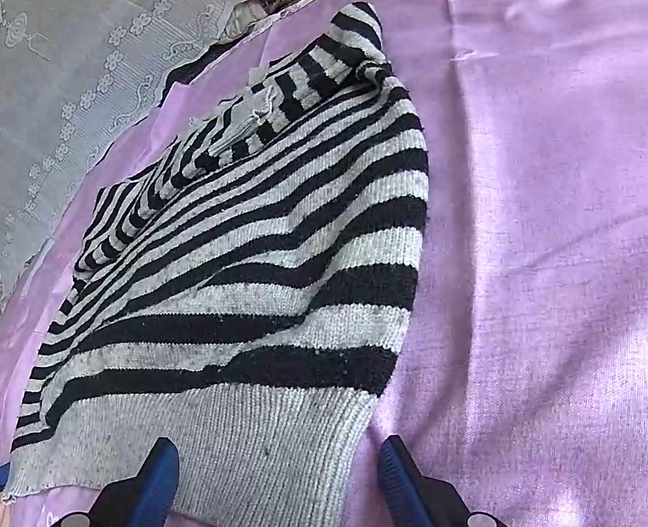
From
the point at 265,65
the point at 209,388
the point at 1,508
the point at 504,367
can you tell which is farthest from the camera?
the point at 265,65

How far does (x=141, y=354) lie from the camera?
17.9cm

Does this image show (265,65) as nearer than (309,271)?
No

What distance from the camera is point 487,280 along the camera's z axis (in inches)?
4.55

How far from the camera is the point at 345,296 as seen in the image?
0.133 metres

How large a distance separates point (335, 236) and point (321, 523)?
109 millimetres

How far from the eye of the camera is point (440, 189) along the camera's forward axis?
15.1cm

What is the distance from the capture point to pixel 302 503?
0.327ft

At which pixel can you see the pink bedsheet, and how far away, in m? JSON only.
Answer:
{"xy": [606, 223], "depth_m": 0.101}

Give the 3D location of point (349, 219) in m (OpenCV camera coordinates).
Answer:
(0.010, -0.018, 0.165)

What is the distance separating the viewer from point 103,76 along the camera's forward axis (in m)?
0.753

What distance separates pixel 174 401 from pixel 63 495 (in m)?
0.118

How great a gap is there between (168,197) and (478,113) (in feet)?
0.864

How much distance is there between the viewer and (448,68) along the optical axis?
0.659 feet

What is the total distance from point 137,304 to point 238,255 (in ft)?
0.297

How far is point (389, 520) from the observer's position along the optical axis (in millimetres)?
89

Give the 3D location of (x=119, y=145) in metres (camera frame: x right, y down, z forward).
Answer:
(-0.421, -0.271, 0.760)

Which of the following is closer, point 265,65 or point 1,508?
point 1,508
